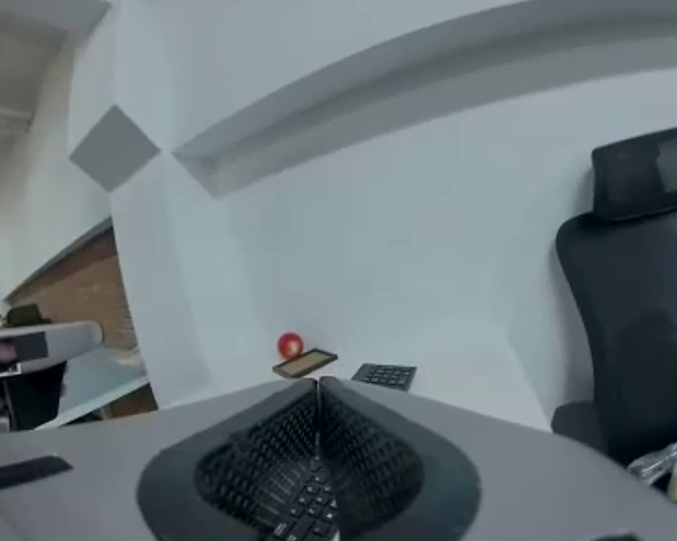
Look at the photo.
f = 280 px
### Give the depth of the surface at <301, 265> relative to the camera. Give it in mm. Use a full sentence.
The surface at <301, 265> has a depth from the camera of 864 millimetres.

### how about the surface at <347, 297>, is it farther than 330 millimetres from the camera
yes

### Estimate the depth separation of the surface at <71, 213> relative to the surface at <284, 310>. Give it in mm. Use a full sentence.
The distance from the camera to the surface at <71, 213> exceeds that to the surface at <284, 310> by 280 millimetres.

### What's the 3D distance the surface at <284, 310> to the surface at <97, 91> in mm? Use a full sentence.
The 3D distance between the surface at <284, 310> and the surface at <97, 91> comes to 1000 millimetres.

### Please report the distance between the lens and the surface at <97, 91>. Give it in mm. Use a full sentence.
The camera sees the surface at <97, 91> at a depth of 635 millimetres.

